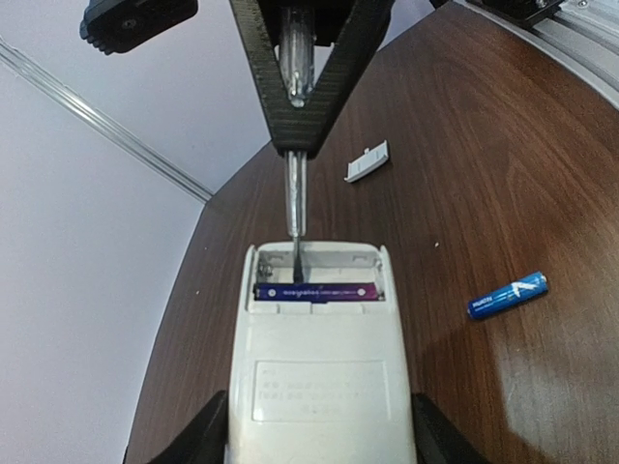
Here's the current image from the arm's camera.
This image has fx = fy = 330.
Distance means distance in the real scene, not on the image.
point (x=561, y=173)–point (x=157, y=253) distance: 71.9 cm
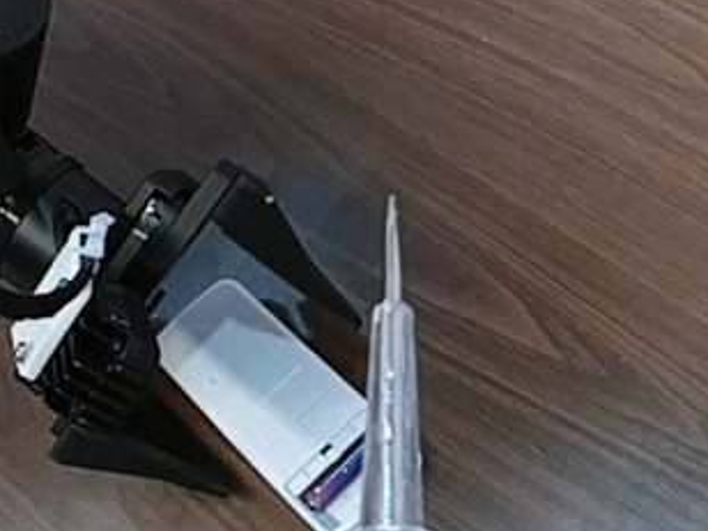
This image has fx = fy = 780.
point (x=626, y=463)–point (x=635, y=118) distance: 18.9 cm
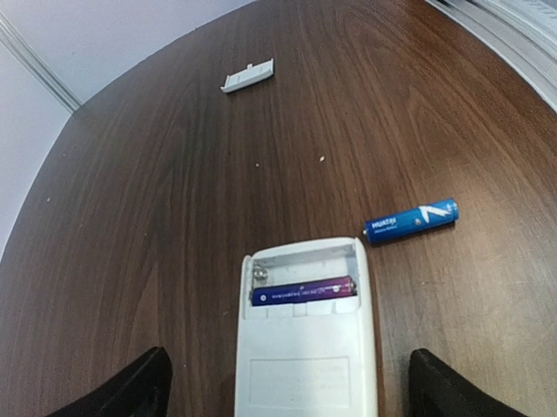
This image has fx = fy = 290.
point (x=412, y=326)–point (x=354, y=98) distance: 14.6 cm
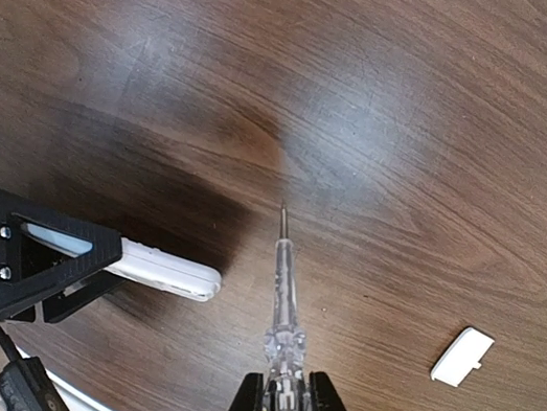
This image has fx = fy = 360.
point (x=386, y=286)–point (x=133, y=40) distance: 24.0 cm
